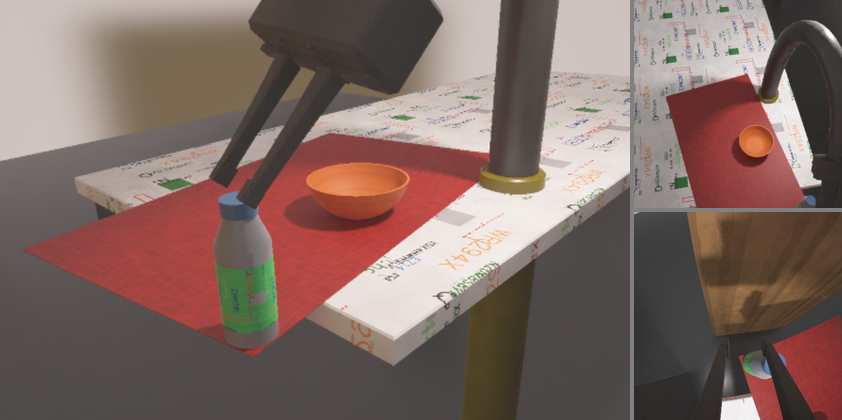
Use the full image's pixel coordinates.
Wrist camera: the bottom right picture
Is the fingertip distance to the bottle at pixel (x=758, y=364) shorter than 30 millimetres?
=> Nope
